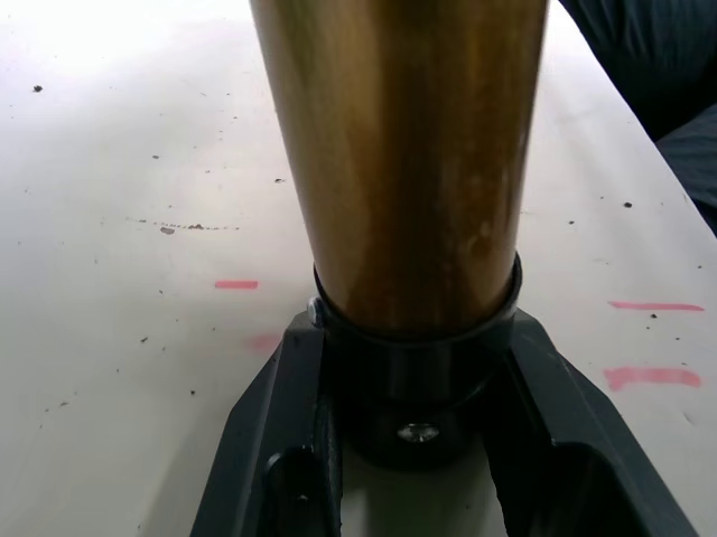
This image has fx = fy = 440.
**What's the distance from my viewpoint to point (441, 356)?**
It's about 6.0 cm away.

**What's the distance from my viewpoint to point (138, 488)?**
It's about 7.9 cm away.

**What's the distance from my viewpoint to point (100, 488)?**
It's about 8.0 cm away.

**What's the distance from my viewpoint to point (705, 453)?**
It's about 8.3 cm away.

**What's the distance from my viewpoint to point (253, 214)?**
It's about 12.9 cm away.

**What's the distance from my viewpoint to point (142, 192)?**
It's about 13.5 cm away.

